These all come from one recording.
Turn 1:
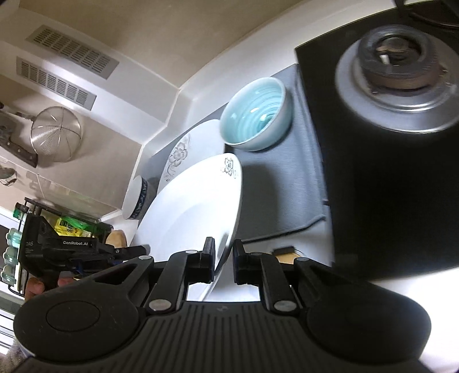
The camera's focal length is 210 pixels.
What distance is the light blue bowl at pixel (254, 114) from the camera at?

about 32.1 cm

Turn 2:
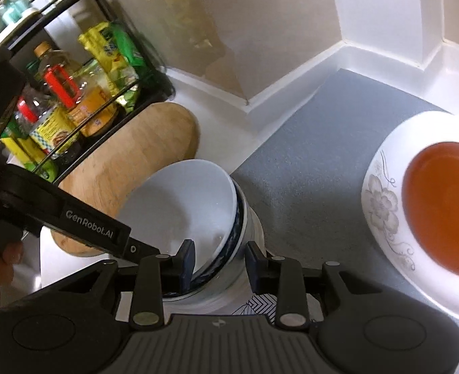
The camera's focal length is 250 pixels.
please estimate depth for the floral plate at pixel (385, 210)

about 19.4 cm

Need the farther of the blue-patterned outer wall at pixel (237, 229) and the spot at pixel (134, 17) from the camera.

the spot at pixel (134, 17)

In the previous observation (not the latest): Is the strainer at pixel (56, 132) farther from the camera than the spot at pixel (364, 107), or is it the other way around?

the strainer at pixel (56, 132)

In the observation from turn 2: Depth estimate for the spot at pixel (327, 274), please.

about 8.1 cm

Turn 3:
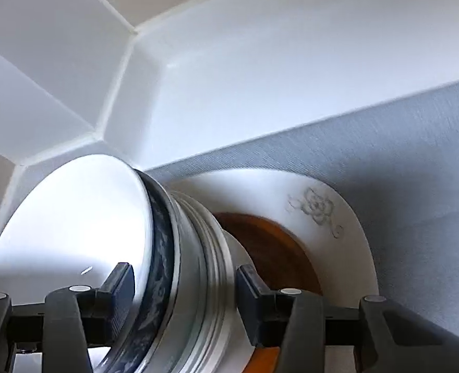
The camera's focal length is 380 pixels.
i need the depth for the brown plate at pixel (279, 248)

about 22.1 cm

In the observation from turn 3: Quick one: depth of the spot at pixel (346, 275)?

about 18.9 cm

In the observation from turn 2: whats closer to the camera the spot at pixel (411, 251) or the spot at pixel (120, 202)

the spot at pixel (411, 251)

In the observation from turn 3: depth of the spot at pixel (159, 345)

about 12.5 cm

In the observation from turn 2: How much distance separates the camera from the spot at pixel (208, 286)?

about 13.2 cm

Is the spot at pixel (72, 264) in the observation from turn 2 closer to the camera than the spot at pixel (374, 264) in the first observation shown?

no

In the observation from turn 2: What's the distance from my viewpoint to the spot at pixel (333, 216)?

about 23.3 cm

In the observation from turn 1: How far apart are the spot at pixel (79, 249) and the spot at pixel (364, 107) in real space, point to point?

about 38.6 cm

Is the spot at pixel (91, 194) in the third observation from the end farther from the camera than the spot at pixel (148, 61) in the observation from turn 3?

yes

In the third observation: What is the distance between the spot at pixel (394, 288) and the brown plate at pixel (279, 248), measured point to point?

about 7.0 cm

